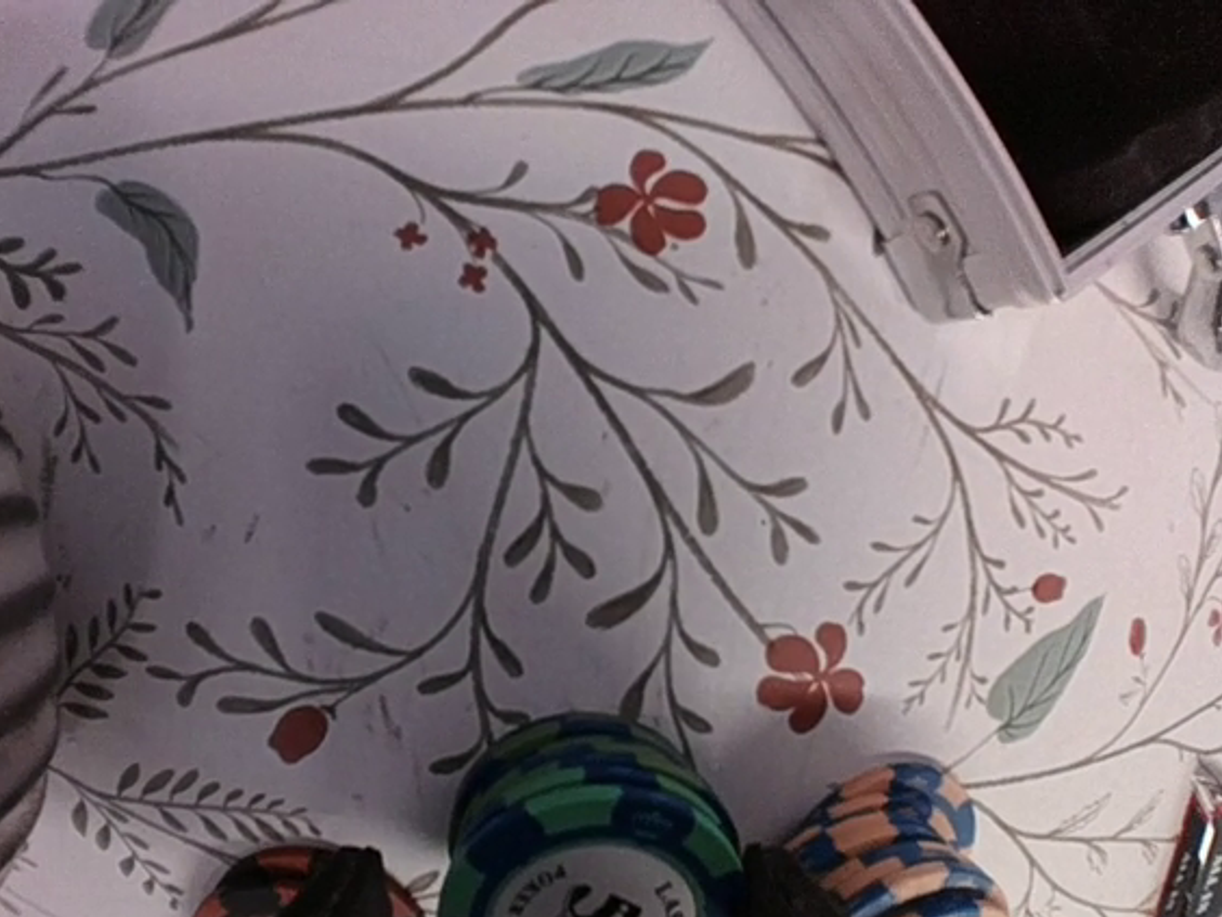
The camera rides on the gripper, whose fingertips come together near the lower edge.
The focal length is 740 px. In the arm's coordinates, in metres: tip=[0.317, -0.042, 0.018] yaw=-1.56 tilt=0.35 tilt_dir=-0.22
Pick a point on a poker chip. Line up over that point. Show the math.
Poker chip: at (590, 905)
Spot straight below the gripper: (563, 884)
Gap right in the image ~ 0.003 m
Gap up in the image ~ 0.005 m (measured in the arm's xy plane; from this camera angle, the point appears below the landing spot)
Image right, in the arm's axes = (cos(yaw), sin(yaw)) = (cos(-1.56), sin(-1.56)) = (0.011, -1.000)
Image up, in the arm's axes = (-sin(yaw), cos(yaw)) = (1.000, 0.011)
Move = gap right * image right + gap up * image up = 0.003 * (0.011, -1.000) + 0.005 * (1.000, 0.011) = (0.005, -0.003) m
Target = tip + move = (0.317, -0.042) + (0.005, -0.003) = (0.322, -0.045) m
Distance to move = sqrt(0.005**2 + (-0.003)**2) = 0.006 m
Lined up before the move (within 0.02 m)? 0.006 < 0.02, so yes
